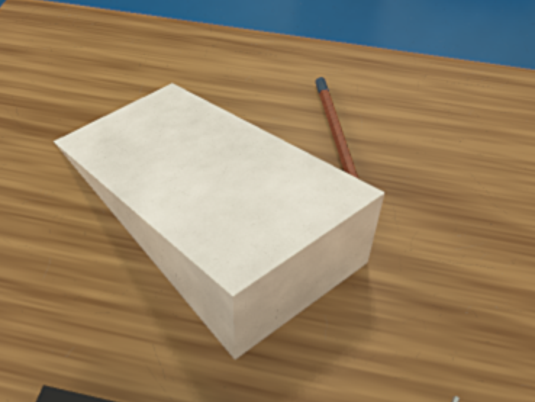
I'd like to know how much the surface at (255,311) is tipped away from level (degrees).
90
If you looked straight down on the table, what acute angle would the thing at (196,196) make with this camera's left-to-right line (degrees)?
51
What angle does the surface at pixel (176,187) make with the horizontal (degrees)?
17
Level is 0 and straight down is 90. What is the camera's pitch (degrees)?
51
